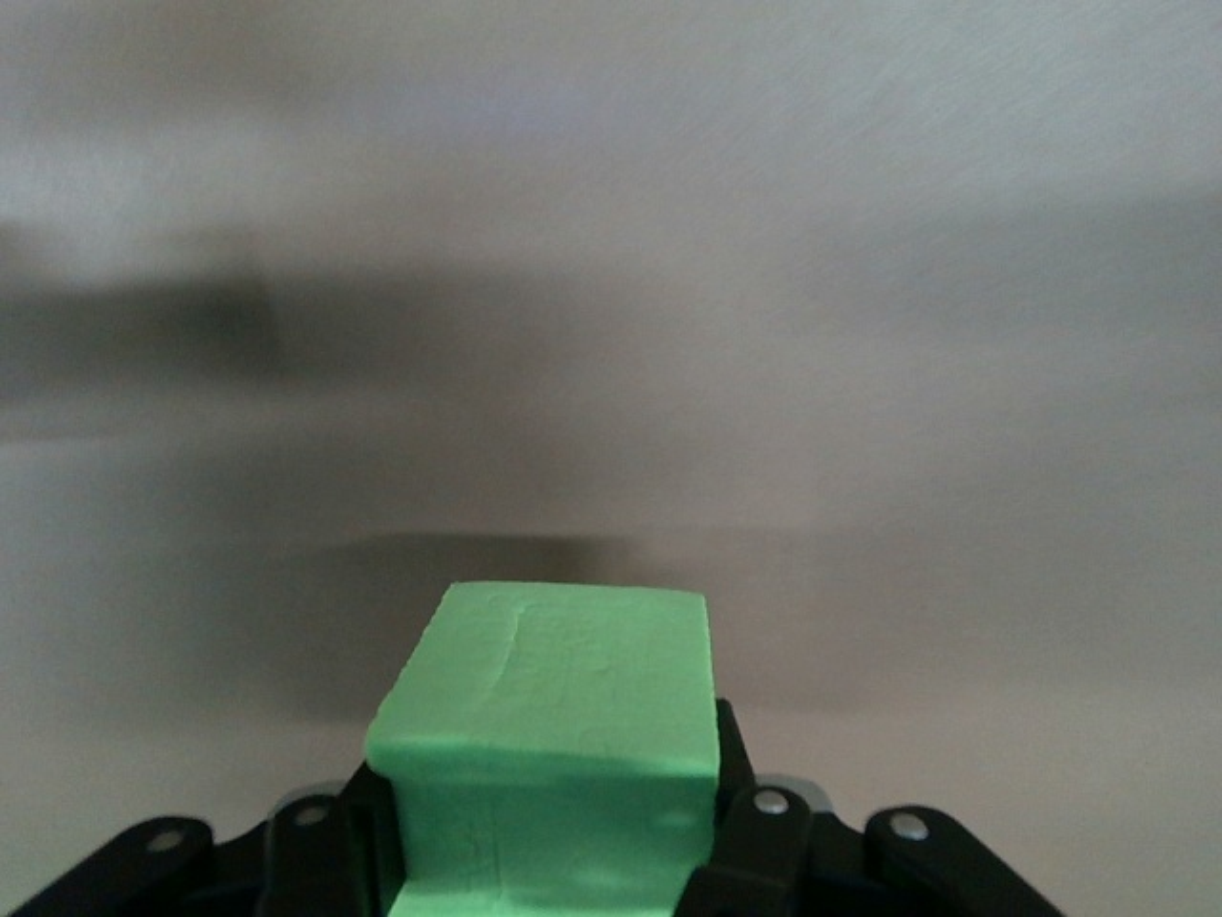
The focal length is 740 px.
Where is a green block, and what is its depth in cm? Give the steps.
Position in the image: (541, 740)
Endpoints: (367, 749), (716, 749)
Size in pixels = 716 - 367 = 349 px
Physical size ~ 5.6 cm
Depth = focal length * physical size / size in pixels = 740 * 5.6 / 349 = 11.9 cm
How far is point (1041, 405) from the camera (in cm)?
20.3
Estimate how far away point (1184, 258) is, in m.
0.19
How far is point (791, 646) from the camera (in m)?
0.23
